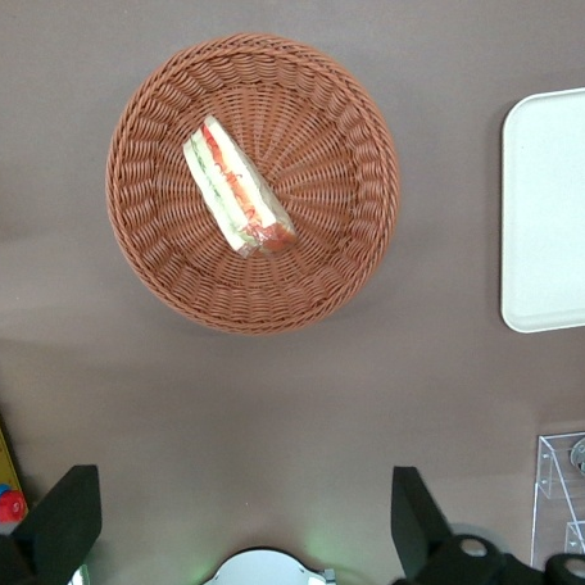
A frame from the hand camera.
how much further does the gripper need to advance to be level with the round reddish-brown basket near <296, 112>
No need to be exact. roughly 38 cm
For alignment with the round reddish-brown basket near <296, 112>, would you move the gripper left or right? right
